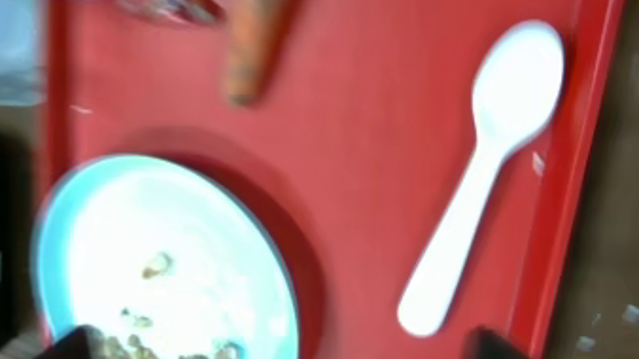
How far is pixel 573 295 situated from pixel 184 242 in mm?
205

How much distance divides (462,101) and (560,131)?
0.044 metres

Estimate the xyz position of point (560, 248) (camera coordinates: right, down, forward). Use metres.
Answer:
(0.104, 0.029, 0.275)

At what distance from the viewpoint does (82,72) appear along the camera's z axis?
1.183ft

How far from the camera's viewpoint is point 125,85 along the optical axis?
351 mm

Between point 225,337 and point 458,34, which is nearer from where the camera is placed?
point 458,34

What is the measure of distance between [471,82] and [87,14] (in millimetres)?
223

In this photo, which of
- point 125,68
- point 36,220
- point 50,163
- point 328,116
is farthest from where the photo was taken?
point 36,220

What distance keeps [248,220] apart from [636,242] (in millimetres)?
179

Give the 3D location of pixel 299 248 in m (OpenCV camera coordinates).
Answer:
(-0.011, 0.037, 0.338)

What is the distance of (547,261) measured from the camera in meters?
0.280

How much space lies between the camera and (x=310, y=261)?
0.337 metres

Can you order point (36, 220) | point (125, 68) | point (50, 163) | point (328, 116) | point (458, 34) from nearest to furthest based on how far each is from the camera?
point (458, 34), point (328, 116), point (125, 68), point (50, 163), point (36, 220)

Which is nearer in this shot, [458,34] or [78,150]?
[458,34]

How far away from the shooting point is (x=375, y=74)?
0.297 metres

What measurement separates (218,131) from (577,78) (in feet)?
0.596

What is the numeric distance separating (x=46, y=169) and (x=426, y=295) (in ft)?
0.795

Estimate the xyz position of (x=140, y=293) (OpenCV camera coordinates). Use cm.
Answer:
(-11.0, 7.0, 37.6)

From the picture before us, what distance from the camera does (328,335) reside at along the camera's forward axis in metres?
0.346

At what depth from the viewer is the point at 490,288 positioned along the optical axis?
0.305 m

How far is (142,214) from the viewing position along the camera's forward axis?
361 millimetres

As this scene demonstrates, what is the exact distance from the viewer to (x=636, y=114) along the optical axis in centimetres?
26.2

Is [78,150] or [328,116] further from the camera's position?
[78,150]
